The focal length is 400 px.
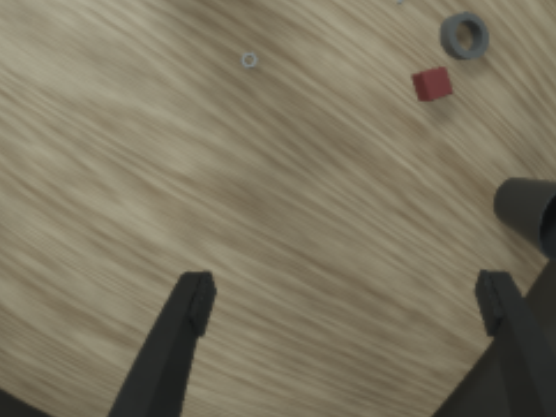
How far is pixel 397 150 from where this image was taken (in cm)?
37.7

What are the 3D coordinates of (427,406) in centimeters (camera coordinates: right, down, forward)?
(19.6, 26.9, 47.2)

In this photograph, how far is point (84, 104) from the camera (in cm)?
32.9

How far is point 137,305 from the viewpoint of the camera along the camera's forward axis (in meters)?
0.38

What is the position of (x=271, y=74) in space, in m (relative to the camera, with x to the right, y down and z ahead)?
(-0.008, -0.118, 0.345)

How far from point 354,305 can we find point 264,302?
9.6 centimetres

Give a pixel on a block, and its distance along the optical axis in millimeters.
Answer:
[432,84], 336 millimeters

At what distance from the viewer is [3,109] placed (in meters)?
0.32

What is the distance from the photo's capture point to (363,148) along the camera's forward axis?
372 millimetres

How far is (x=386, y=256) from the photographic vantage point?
1.325 ft

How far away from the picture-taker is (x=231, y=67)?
1.113 ft

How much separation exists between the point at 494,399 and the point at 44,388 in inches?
25.79

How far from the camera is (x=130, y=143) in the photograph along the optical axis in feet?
1.13
